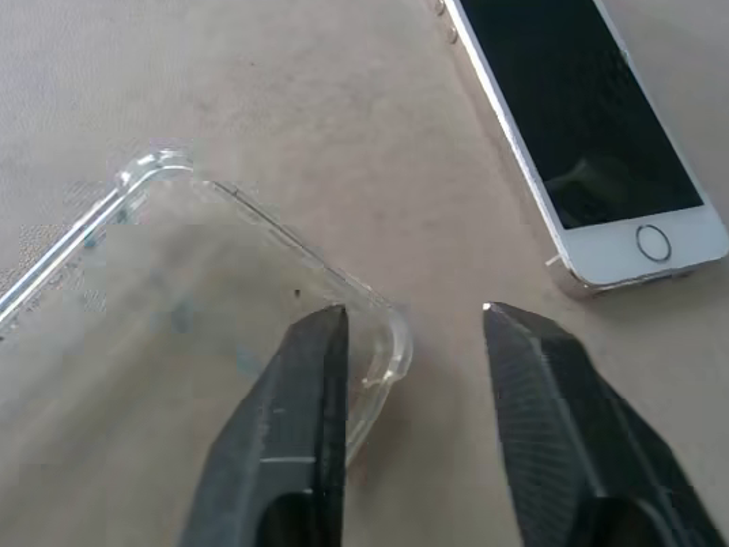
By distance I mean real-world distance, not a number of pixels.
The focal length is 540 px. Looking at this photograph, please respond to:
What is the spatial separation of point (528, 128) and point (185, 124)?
0.284 feet

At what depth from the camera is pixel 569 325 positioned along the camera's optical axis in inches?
5.03

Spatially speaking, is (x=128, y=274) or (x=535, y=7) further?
(x=535, y=7)

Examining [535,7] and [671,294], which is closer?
[671,294]

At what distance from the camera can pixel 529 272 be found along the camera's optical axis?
130mm

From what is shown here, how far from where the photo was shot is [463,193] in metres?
0.135

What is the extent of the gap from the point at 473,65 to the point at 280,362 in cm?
10.5

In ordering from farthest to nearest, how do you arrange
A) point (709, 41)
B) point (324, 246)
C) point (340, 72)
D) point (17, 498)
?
point (709, 41)
point (340, 72)
point (324, 246)
point (17, 498)

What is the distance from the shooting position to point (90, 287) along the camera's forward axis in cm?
10.8

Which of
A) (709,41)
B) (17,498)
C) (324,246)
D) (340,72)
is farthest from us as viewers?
(709,41)

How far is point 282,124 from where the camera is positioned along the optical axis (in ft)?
0.435

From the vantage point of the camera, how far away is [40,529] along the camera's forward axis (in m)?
0.091

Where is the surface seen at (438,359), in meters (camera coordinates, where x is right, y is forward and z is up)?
(0.016, 0.112, -0.018)

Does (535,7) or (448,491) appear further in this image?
(535,7)

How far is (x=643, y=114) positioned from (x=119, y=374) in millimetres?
154

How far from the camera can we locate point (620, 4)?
0.599 feet

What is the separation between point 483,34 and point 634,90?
0.159ft

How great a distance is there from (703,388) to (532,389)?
8.0 cm

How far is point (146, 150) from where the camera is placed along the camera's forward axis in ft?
0.399

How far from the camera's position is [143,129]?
0.405 ft

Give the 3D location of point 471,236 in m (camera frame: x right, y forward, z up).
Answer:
(0.026, 0.130, 0.009)

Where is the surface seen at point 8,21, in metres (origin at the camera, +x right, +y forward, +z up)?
(-0.083, 0.127, 0.059)

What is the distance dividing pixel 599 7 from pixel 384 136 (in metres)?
0.093
